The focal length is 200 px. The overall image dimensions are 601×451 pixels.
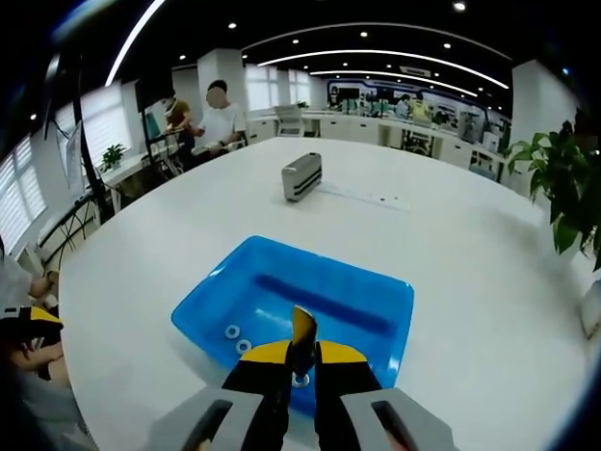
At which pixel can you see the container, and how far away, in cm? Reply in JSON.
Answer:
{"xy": [357, 305], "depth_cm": 17.7}

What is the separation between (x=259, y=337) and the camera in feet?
0.541

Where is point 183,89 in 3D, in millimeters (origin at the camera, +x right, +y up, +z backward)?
(-2430, 2921, -3031)

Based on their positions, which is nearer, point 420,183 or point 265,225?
point 265,225

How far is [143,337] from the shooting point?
15.3cm

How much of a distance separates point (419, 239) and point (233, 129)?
1881 millimetres

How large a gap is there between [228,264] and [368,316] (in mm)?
143

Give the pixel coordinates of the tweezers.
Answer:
(301, 333)

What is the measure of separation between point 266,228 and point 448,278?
0.274 metres

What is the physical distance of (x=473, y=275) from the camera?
0.665ft

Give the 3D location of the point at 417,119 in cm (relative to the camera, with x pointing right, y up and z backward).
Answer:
(230.4, 217.8, -317.2)

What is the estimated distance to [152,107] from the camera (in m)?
1.151

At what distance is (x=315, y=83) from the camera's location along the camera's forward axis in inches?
202.77

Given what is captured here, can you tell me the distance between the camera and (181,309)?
13.5 centimetres

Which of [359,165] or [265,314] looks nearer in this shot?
[265,314]

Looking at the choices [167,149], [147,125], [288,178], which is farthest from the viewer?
[167,149]

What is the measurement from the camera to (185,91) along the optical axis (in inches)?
121.22

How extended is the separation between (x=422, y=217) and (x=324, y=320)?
0.270 meters

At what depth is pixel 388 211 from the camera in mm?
342
